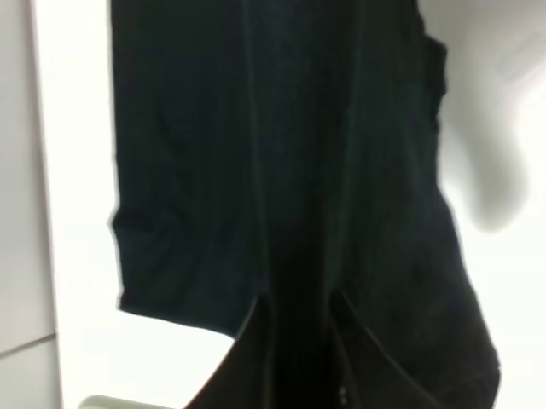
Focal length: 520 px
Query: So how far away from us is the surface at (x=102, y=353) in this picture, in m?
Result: 0.471 meters.
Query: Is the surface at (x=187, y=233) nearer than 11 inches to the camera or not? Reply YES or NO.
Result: NO.
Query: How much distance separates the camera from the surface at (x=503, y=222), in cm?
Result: 32.5 centimeters.
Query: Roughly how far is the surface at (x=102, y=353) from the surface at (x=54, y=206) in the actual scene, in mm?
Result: 141 millimeters.
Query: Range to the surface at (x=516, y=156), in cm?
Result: 31.9 centimeters.
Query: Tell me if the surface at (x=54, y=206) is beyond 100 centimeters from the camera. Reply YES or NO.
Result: NO.
